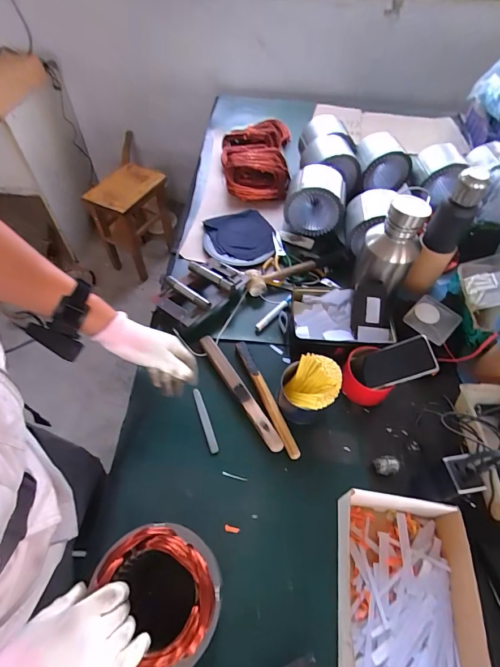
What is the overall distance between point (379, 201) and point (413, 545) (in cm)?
74.9

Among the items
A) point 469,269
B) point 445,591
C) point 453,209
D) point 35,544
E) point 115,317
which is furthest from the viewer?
point 469,269

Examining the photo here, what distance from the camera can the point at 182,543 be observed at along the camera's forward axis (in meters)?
0.437

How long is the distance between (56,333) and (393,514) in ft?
1.965

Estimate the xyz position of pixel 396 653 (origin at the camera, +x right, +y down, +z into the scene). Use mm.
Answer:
(203, 445, 497)

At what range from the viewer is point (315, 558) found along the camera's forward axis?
1.825ft

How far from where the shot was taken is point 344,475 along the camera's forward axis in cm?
64.0

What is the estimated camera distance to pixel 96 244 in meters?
1.854

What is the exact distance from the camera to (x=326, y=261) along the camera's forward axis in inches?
35.78

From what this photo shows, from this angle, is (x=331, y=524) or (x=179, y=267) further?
(x=179, y=267)

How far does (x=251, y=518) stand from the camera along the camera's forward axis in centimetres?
59.6

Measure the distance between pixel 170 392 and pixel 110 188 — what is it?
1.434 meters

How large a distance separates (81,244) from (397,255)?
1650 mm

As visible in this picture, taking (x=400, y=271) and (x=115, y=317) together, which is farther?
(x=400, y=271)

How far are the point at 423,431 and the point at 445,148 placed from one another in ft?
2.816

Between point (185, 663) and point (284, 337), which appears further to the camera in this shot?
point (284, 337)

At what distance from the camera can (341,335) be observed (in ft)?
2.525

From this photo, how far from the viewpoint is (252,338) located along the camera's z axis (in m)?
0.797

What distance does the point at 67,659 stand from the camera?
323mm

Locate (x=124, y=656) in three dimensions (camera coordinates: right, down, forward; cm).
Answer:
(-12.5, 32.2, 35.7)

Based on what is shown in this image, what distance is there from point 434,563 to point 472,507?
0.116 metres

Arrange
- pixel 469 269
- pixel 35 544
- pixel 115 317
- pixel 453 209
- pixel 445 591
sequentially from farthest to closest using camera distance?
pixel 469 269 → pixel 453 209 → pixel 445 591 → pixel 115 317 → pixel 35 544

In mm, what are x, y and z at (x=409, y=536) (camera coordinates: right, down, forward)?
(262, 333, 587)
